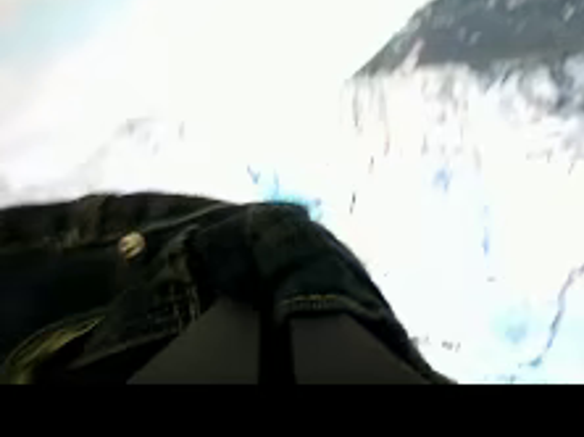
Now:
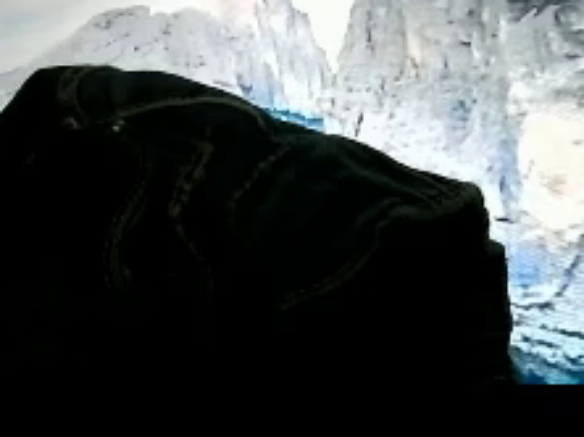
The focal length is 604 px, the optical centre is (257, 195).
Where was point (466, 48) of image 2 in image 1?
[445, 118]
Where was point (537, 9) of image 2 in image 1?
[504, 76]
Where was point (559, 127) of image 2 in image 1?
[538, 179]
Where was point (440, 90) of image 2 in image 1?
[427, 158]
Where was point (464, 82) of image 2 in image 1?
[447, 148]
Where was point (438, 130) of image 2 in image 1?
[429, 193]
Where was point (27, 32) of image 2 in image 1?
[58, 147]
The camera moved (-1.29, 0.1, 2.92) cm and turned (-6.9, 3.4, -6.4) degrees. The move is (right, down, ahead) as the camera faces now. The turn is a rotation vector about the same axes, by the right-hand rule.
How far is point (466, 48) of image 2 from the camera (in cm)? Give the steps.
In image 1: (445, 118)
Lens distortion: small
With the camera's turn undone = (445, 118) rotated by (6.9, -3.4, 6.4) degrees = (421, 64)
Parallax in x = 421 - 466 = -45 px
Pixels from centre = 421 - 257 = 164 px
Depth = (focal length * move right - pixels from centre * move ahead) / parallax = (604 * (-1.29) - 164 * 2.92) / (-45) = (-779.16 - 478.88) / (-45) = -1258.04 / (-45) = 28.0 cm
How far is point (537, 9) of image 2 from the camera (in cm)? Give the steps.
In image 1: (504, 76)
Lens distortion: small
With the camera's turn undone = (504, 76) rotated by (6.9, -3.4, 6.4) degrees = (485, 29)
Parallax in x = 485 - 537 = -52 px
Pixels from centre = 485 - 257 = 228 px
Depth = (focal length * move right - pixels from centre * move ahead) / parallax = (604 * (-1.29) - 228 * 2.92) / (-52) = (-779.16 - 665.76) / (-52) = -1444.92 / (-52) = 27.8 cm
